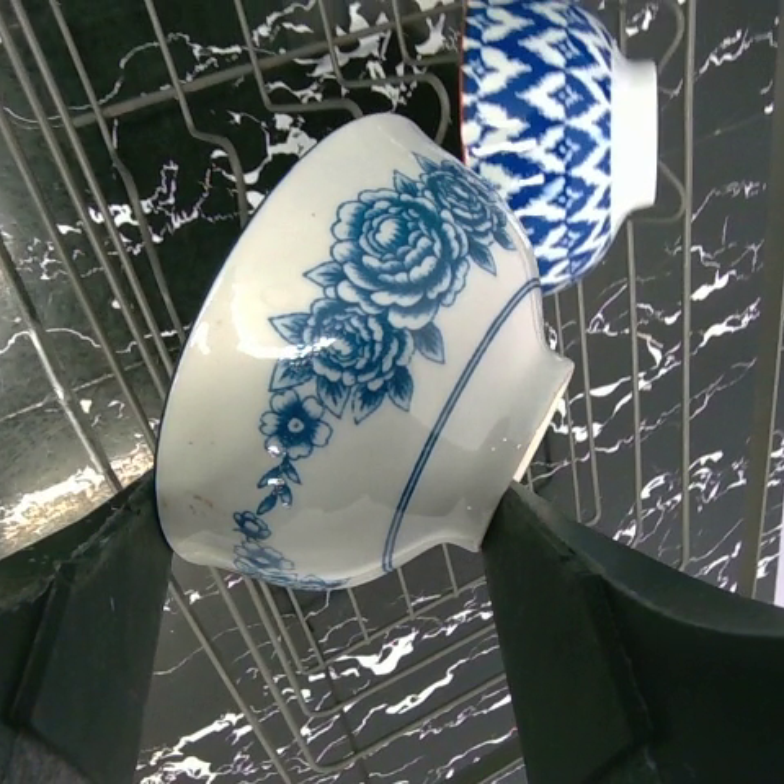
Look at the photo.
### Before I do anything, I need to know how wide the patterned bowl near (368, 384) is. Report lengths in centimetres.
Somewhere near 6.8 centimetres.

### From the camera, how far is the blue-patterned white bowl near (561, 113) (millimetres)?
I'd say 192 millimetres.

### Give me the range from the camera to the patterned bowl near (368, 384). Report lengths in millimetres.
It's 108 millimetres away.

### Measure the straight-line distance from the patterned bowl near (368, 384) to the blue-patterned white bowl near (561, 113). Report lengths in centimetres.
I'd say 13.4 centimetres.

